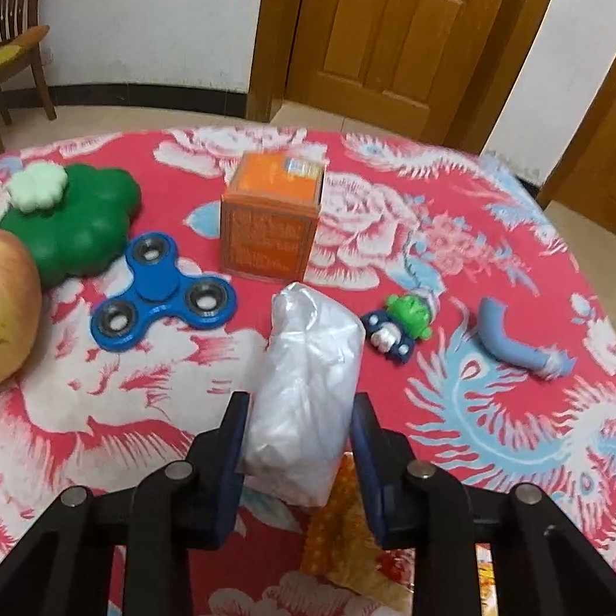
Suppose a robot drags the cloth at (482, 243) a little to the right. Relative to the image, is that away from the centre or toward the centre?
[a] toward the centre
[b] away from the centre
[b]
Suppose the lens faces south horizontally: is the green clover toy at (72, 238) more to the east or west of the image centre?
[a] east
[b] west
[a]
Suppose a robot must pull the cloth at (482, 243), not push it, so it ends up further off-centre in the image. Which side of the cloth at (482, 243) should the gripper hold, right or left?
[a] right
[b] left
[a]
